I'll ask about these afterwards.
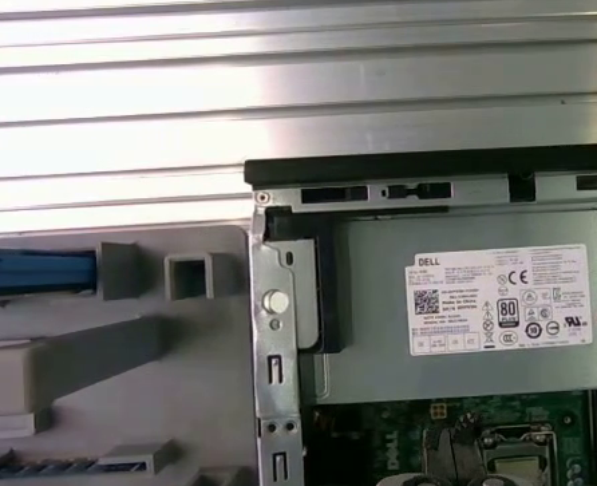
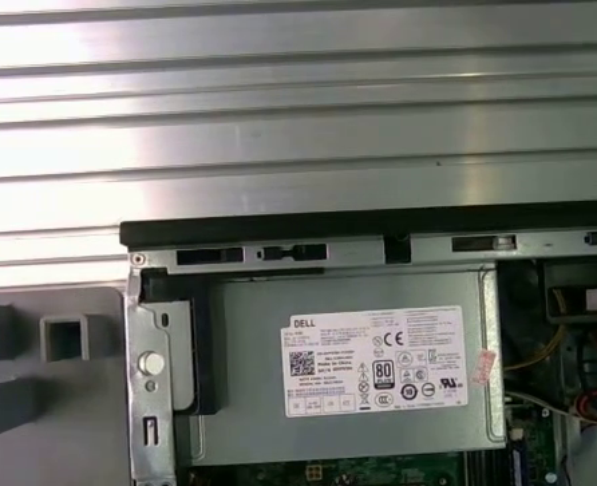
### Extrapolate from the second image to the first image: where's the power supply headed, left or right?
right

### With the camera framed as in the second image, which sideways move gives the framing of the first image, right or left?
left

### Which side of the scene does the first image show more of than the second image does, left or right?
left

